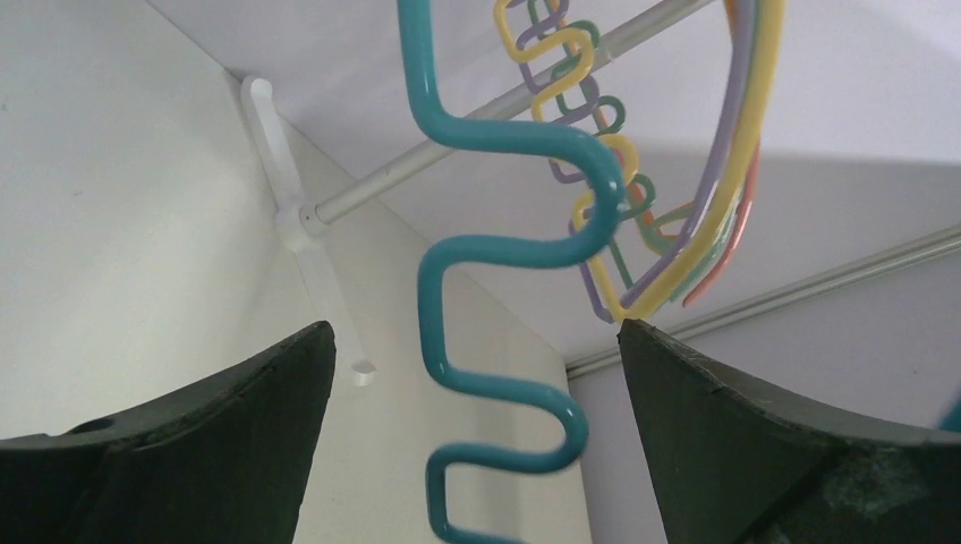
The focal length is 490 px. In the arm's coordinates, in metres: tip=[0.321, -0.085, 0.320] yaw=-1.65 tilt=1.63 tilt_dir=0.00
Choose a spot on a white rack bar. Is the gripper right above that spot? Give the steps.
White rack bar: at (511, 102)
Spot straight below the gripper: (32, 530)
Offset right in the picture ≈ 0.078 m
Offset up in the picture ≈ 0.311 m
Picture right, in the arm's axes = (cos(yaw), sin(yaw)) = (cos(-1.65), sin(-1.65)) = (-0.079, -0.997)
Picture up, in the arm's axes = (-sin(yaw), cos(yaw)) = (0.997, -0.079)
Move = offset right × picture right + offset up × picture up = 0.078 × (-0.079, -0.997) + 0.311 × (0.997, -0.079) = (0.304, -0.102) m
New position = tip + move = (0.321, -0.085) + (0.304, -0.102) = (0.625, -0.187) m
Length of the move = √(0.304² + (-0.102)²) = 0.321 m
Lined up (within 0.02 m)? 0.321 ≥ 0.02, so no
